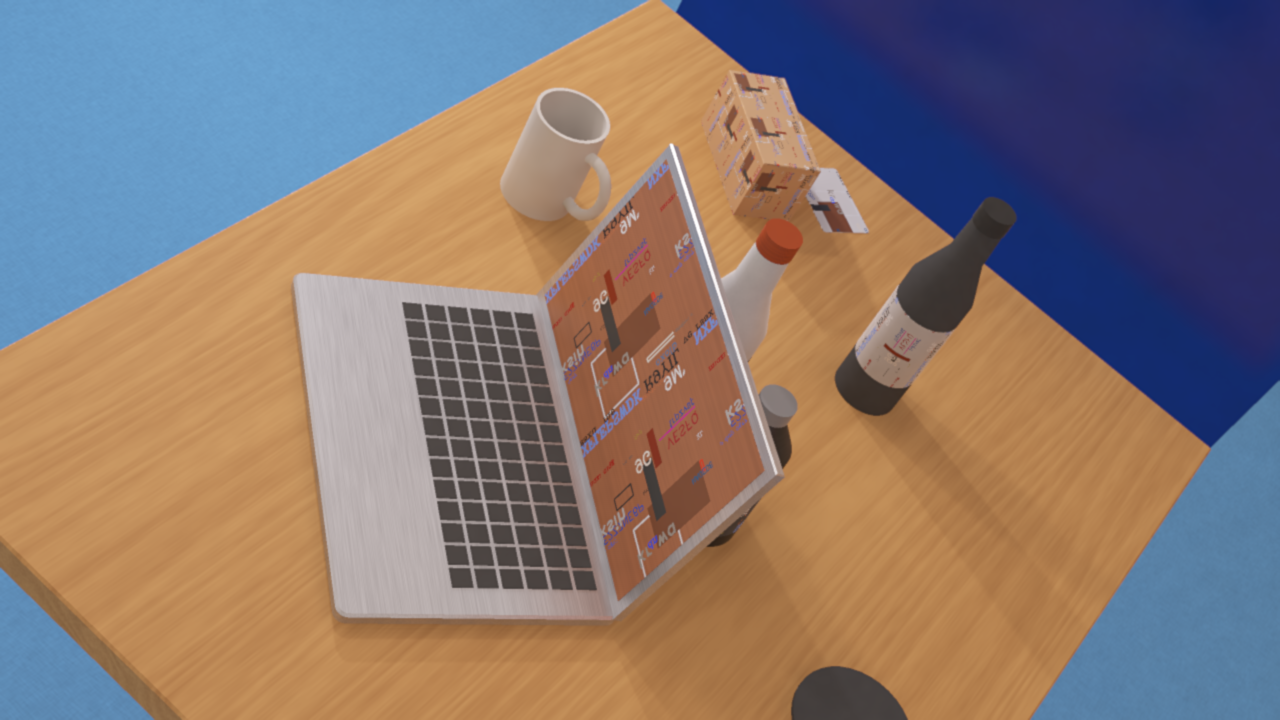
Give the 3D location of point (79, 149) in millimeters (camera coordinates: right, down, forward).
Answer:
(-765, -287, 2356)

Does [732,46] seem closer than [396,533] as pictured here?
No

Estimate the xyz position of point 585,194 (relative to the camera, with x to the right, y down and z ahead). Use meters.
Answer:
(-0.049, -0.149, 1.550)

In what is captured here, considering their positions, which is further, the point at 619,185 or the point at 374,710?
the point at 619,185

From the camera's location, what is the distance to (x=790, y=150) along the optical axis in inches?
62.67

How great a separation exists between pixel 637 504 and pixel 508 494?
100 millimetres

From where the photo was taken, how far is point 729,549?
1346 mm

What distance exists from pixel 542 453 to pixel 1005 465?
1.491 ft

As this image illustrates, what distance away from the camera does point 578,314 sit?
1370 mm

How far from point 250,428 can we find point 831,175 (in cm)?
70.1

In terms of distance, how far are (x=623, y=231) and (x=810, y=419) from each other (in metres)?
0.255

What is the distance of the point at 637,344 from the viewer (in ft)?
4.254

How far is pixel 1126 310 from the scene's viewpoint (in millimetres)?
1767

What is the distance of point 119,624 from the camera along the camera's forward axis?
1.107 metres

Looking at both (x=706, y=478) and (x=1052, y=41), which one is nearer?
(x=706, y=478)

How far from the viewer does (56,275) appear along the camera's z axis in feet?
7.230

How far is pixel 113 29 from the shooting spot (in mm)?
2531
